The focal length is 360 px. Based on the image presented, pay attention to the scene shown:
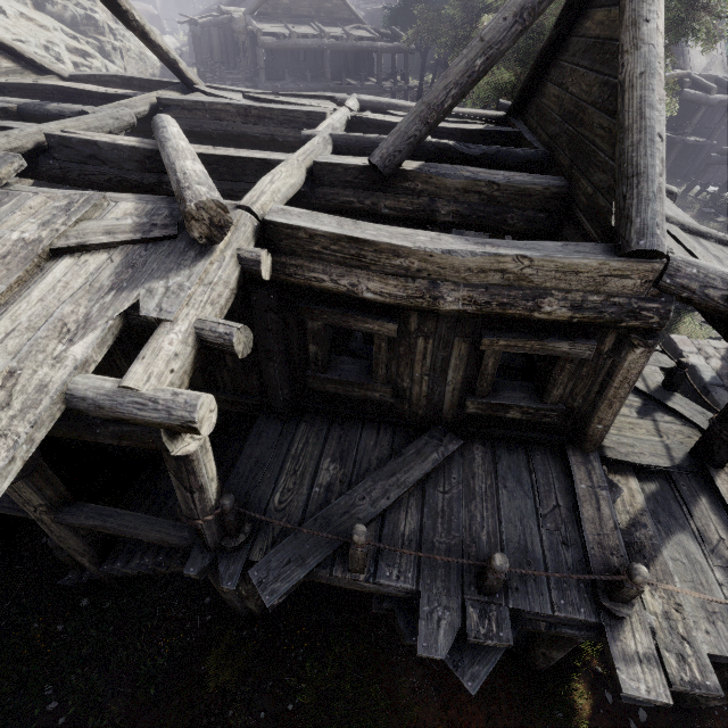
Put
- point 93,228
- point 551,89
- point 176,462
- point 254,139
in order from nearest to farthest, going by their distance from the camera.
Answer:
point 176,462 < point 93,228 < point 551,89 < point 254,139

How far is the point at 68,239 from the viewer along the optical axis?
3.65 meters

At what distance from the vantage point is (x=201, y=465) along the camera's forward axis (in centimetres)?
361

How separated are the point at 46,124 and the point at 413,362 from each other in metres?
7.69

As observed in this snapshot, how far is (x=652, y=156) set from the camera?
12.6ft

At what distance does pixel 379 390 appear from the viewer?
17.9ft

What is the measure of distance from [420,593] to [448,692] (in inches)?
119

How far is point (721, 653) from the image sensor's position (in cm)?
408

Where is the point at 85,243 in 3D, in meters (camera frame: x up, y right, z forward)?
(1.19, -2.77, 3.62)

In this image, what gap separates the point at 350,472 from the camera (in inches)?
209

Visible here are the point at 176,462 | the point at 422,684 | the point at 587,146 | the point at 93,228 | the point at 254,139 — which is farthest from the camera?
the point at 254,139

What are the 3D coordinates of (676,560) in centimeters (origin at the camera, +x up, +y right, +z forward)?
(-259, 412, 480)

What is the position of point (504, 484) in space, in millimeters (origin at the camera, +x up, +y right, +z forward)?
(-1745, 2043, 5293)

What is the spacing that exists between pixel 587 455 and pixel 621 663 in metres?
2.53

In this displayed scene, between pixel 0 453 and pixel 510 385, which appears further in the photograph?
pixel 510 385

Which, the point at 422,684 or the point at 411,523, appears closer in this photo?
the point at 411,523

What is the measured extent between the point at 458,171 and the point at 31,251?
5.65m

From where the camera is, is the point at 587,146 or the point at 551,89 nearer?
the point at 587,146

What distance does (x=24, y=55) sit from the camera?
33.0 ft

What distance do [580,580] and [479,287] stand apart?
12.4 feet

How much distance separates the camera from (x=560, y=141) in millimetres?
6363

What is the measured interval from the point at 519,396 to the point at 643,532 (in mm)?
2479

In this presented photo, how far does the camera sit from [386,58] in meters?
45.2
